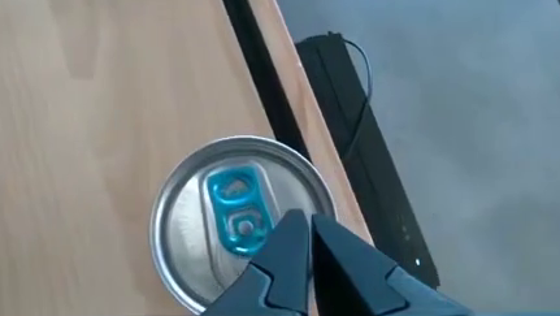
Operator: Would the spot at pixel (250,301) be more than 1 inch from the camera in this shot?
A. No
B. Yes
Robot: B. Yes
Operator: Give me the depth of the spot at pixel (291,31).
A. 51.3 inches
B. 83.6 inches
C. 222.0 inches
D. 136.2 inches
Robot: A. 51.3 inches
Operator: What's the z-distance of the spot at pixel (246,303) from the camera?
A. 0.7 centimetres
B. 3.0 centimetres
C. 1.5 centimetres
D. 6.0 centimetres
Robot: D. 6.0 centimetres
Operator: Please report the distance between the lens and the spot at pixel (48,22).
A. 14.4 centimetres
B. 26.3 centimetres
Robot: B. 26.3 centimetres
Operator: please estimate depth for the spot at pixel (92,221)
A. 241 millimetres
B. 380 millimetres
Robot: A. 241 millimetres
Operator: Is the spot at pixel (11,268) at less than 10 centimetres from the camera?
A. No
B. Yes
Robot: A. No
